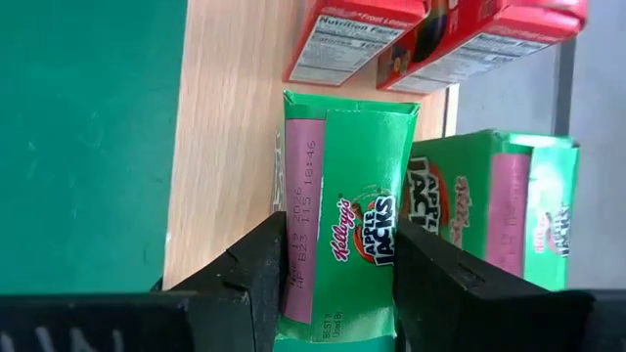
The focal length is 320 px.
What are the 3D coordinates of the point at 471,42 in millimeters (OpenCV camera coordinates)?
(73, -60, 143)

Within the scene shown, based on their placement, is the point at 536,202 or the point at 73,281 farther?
the point at 73,281

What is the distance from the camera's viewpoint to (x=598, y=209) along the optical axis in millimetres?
1290

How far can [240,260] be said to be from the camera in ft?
0.23

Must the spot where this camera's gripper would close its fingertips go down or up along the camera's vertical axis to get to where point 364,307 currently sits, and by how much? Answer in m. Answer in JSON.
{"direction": "down", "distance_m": 0.019}

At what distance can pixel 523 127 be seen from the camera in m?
1.21

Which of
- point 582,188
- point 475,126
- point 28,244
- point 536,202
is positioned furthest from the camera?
point 582,188

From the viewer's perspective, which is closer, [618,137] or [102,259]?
[102,259]

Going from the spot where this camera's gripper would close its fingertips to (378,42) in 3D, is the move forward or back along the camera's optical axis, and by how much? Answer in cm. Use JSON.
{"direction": "forward", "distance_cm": 3.3}

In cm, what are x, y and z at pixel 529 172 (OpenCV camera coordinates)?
(8.2, -0.1, 11.8)

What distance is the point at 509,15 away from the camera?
0.12 m

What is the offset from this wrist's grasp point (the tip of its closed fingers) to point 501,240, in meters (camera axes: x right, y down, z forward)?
(0.061, 0.006, 0.010)

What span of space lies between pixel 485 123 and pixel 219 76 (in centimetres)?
120.5

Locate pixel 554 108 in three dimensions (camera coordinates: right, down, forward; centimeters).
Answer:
(95.8, -26.5, 124.1)

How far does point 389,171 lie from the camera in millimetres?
89

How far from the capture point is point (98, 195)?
242 mm

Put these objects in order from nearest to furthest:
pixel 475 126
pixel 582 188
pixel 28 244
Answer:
pixel 28 244 → pixel 475 126 → pixel 582 188

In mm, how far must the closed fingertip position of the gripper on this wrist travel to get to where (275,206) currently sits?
117

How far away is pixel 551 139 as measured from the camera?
12.4 centimetres

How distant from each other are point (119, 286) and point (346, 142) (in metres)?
0.24

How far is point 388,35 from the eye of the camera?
0.13m

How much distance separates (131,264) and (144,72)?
0.15m

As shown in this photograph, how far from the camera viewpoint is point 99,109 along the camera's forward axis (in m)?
0.24

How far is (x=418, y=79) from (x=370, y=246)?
14.9 cm

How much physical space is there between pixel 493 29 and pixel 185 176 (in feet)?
0.62

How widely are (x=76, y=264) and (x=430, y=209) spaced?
0.837ft
